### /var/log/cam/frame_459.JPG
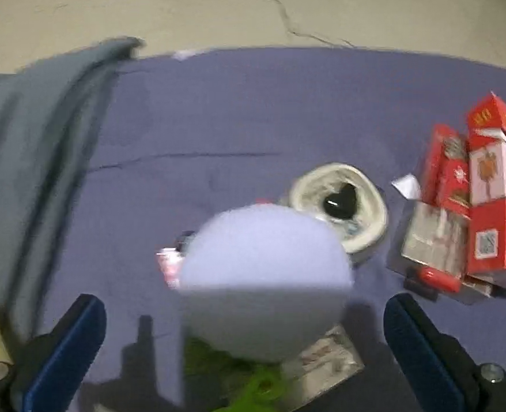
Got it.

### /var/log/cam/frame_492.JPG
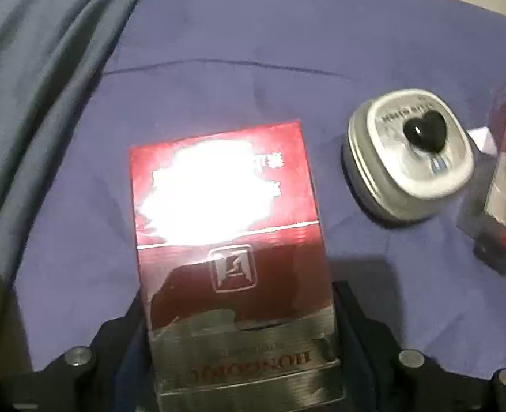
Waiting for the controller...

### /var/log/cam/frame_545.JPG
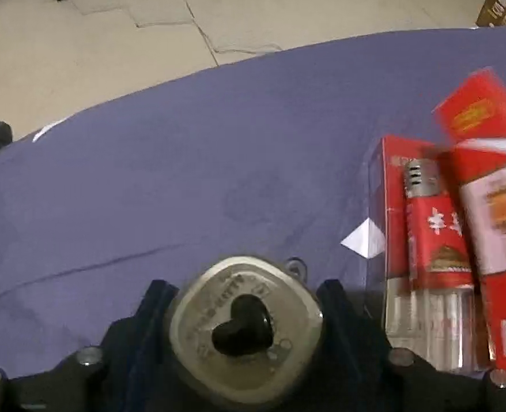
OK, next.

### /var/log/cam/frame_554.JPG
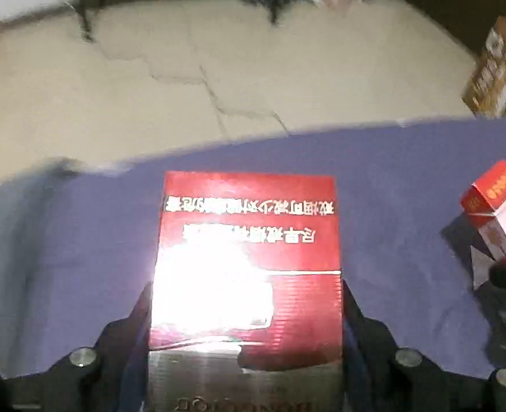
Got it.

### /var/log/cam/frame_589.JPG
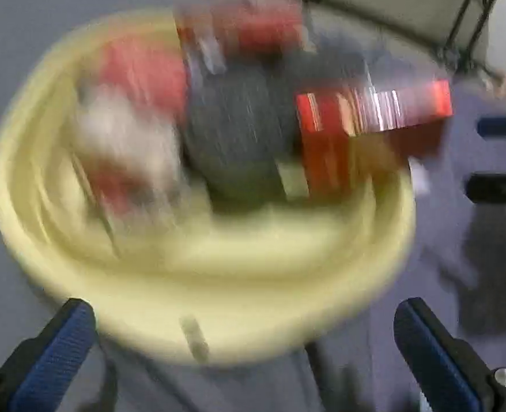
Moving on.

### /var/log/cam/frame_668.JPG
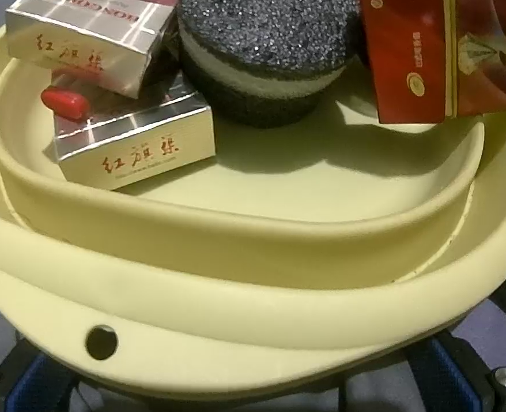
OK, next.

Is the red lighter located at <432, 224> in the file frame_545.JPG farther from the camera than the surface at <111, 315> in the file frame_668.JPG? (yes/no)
yes
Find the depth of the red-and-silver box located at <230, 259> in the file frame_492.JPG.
3.8 inches
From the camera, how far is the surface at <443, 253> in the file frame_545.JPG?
4.2 inches
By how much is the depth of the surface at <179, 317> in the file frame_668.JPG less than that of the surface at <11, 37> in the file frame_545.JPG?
37.9 inches
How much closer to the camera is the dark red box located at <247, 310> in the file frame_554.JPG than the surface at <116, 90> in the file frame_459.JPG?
4.4 inches
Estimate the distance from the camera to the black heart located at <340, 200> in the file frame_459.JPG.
6.0 inches
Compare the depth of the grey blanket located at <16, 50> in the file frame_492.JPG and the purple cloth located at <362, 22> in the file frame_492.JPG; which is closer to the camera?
the grey blanket
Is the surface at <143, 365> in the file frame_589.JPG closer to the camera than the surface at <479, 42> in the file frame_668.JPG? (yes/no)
no
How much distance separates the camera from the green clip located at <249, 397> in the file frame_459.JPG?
4.7 inches
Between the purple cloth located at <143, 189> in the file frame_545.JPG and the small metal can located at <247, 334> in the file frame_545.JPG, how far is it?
3.5 inches
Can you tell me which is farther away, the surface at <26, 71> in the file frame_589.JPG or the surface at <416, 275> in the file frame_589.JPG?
the surface at <26, 71> in the file frame_589.JPG
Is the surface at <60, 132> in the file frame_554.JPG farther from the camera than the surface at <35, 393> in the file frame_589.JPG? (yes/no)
yes
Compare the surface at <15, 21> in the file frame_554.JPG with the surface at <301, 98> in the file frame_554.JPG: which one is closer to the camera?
the surface at <301, 98> in the file frame_554.JPG
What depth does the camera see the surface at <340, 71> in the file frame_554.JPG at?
52.3 inches
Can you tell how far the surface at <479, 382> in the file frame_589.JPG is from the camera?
2.6 inches
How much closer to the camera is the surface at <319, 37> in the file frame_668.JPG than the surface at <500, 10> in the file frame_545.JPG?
33.1 inches
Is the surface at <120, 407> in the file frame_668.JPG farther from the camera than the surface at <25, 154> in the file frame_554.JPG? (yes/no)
no
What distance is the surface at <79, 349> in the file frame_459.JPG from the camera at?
3.4 inches
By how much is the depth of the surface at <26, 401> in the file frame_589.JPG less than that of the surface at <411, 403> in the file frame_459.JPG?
3.5 inches
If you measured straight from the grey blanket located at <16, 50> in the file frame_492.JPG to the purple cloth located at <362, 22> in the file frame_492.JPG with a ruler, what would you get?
7.2 inches
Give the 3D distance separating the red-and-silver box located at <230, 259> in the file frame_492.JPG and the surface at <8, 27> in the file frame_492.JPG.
6.9 inches
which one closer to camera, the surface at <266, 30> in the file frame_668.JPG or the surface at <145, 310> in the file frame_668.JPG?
the surface at <145, 310> in the file frame_668.JPG
